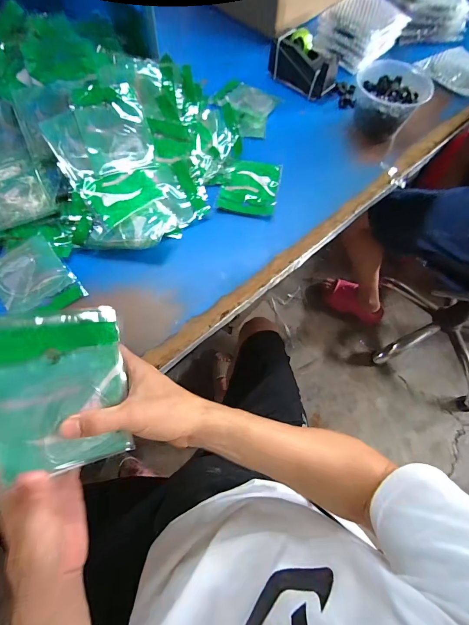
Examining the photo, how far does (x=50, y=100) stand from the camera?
18.43 inches

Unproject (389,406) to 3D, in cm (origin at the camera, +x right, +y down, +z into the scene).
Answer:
(56.5, 34.2, 113.0)

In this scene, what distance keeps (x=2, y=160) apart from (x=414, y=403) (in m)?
1.343

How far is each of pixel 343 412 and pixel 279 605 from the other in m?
0.905

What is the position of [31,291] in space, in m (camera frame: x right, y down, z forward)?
(-0.303, -0.031, 0.461)

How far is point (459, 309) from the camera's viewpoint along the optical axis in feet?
3.571

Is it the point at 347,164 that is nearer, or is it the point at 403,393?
the point at 347,164

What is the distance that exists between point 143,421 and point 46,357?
102 millimetres

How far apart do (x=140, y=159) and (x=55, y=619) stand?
57.1cm

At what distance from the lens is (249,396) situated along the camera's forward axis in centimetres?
68.3

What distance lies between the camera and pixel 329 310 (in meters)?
1.265

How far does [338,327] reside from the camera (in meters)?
1.244

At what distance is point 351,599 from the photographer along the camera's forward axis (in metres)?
0.230

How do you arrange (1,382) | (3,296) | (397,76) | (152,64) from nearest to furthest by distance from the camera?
(1,382) < (3,296) < (152,64) < (397,76)

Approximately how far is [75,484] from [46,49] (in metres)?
0.607

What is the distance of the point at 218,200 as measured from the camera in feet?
1.784

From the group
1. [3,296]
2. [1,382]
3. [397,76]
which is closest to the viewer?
[1,382]

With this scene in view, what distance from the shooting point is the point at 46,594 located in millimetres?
268

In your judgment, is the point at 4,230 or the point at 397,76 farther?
the point at 397,76

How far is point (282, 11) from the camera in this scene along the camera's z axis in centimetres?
72.7

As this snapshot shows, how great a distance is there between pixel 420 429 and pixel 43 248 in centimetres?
125.4

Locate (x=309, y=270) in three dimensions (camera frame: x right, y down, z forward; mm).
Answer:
(333, -187, 1369)
